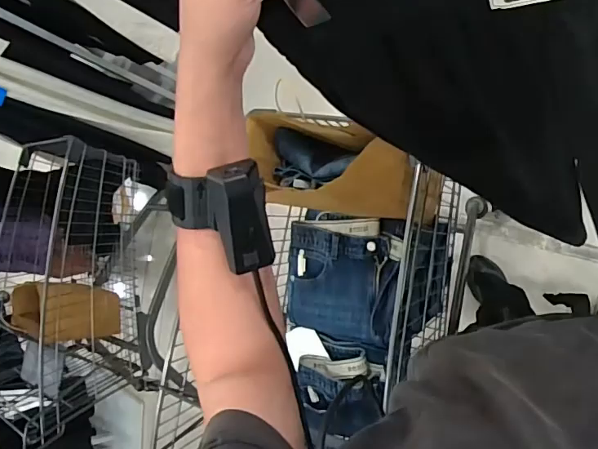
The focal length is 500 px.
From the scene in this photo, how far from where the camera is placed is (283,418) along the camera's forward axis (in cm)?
34.2

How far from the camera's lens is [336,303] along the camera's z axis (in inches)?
37.51

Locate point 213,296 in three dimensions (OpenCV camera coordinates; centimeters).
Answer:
(-6.2, 4.7, 34.5)

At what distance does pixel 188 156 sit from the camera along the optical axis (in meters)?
0.33

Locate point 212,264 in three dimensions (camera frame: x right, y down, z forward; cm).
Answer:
(-6.2, 2.6, 34.8)

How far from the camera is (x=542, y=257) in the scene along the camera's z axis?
1290 mm

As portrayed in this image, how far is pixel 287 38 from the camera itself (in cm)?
33.5

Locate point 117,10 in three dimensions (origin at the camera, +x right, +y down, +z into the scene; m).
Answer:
(-0.680, -0.674, 1.507)

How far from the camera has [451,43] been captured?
31.9 cm

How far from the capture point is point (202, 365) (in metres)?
0.35

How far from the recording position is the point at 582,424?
239 mm

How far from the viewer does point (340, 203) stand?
74.8 cm
